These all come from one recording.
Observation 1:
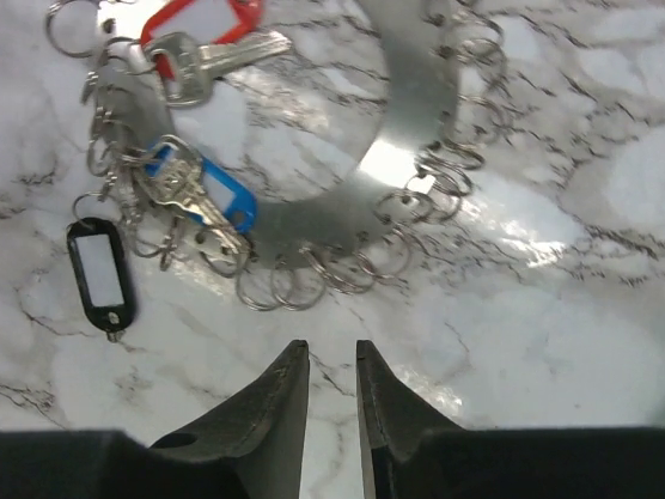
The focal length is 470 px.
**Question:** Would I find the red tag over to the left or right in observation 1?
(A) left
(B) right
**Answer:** (A) left

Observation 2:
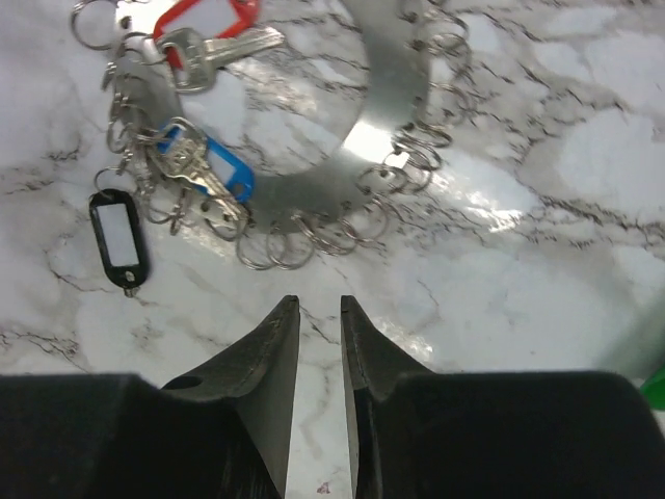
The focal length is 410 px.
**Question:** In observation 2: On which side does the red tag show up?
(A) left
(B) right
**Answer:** (A) left

